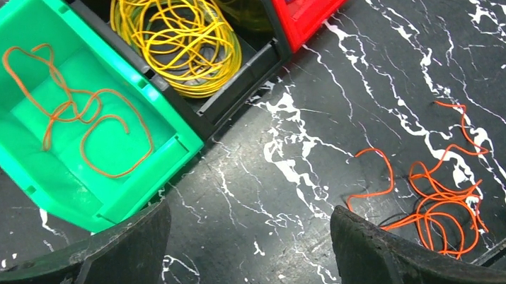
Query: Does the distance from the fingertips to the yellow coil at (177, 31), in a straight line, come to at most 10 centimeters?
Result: No
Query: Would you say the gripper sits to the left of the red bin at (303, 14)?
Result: Yes
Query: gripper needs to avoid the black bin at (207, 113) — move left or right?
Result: Right
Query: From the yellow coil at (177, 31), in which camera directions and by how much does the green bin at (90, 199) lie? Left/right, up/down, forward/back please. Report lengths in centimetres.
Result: Left: 7.6 centimeters / down: 16.3 centimeters / back: 1.7 centimeters
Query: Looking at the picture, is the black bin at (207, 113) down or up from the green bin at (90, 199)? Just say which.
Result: Up
